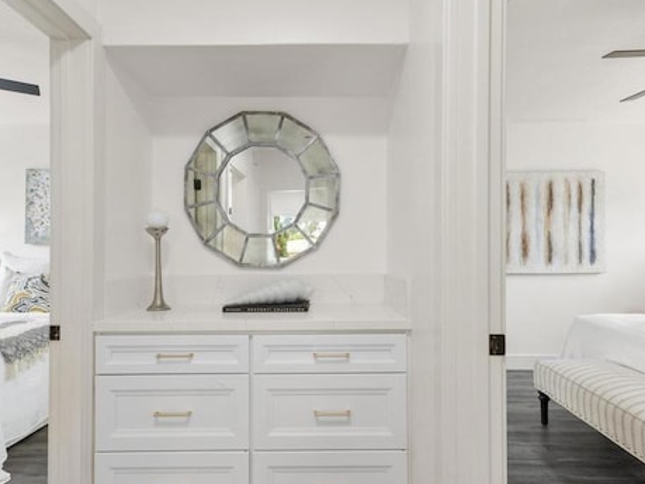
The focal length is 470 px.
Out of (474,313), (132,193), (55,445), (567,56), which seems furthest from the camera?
(567,56)

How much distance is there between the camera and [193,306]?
2367 millimetres

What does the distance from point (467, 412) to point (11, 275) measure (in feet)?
13.5

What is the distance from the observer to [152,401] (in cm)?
179

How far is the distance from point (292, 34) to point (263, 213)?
91 centimetres

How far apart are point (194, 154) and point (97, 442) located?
1.42 metres

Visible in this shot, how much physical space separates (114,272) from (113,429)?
64cm

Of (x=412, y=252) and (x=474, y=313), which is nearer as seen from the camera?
(x=474, y=313)

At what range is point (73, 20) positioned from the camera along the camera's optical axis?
166 cm

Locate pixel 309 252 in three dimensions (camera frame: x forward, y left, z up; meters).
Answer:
(2.46, 0.07, -0.06)

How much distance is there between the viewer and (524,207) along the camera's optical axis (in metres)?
4.62

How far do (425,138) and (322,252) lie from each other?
102 centimetres

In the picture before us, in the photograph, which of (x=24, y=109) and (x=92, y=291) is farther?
(x=24, y=109)

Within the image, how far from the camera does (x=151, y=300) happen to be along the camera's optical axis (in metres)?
2.40

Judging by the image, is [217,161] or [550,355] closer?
[217,161]

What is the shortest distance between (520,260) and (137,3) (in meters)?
3.97

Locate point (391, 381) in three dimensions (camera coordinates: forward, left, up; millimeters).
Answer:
(1817, -270, -549)

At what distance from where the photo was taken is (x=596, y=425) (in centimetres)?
238

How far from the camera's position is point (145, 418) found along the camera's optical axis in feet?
5.86

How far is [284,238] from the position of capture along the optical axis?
2465 millimetres

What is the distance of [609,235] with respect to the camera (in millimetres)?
4653

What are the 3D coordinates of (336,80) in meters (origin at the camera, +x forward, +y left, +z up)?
(2.25, -0.07, 0.76)

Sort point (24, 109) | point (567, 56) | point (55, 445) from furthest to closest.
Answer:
1. point (24, 109)
2. point (567, 56)
3. point (55, 445)
